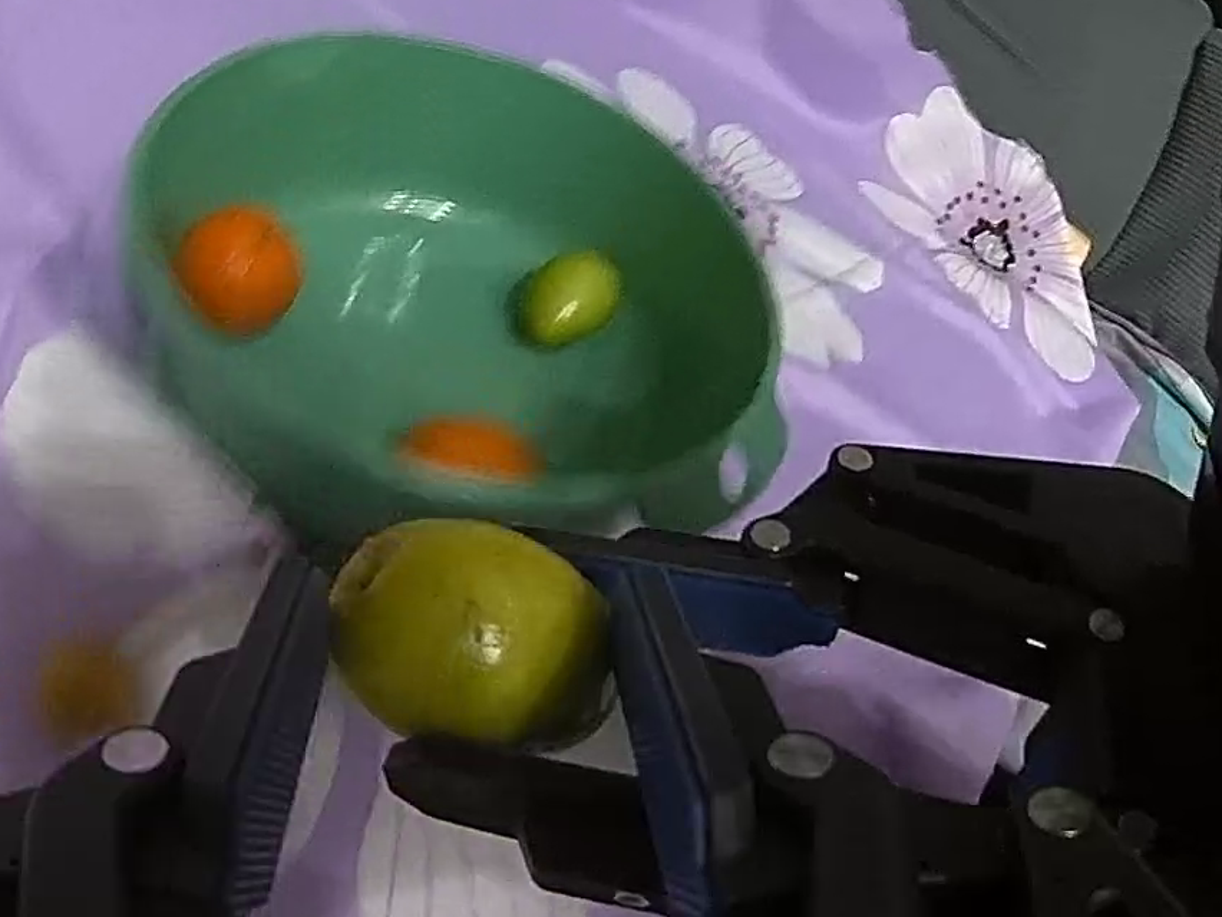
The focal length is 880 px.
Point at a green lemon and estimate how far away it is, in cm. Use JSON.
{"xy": [474, 630], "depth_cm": 11.1}
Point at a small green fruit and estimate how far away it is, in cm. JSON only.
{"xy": [567, 296], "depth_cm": 32.2}
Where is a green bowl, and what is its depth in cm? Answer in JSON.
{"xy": [663, 230], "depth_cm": 32.4}
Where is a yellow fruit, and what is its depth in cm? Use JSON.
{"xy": [85, 685], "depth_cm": 18.6}
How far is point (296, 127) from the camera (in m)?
0.309
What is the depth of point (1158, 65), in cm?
58.9
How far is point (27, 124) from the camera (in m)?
0.315
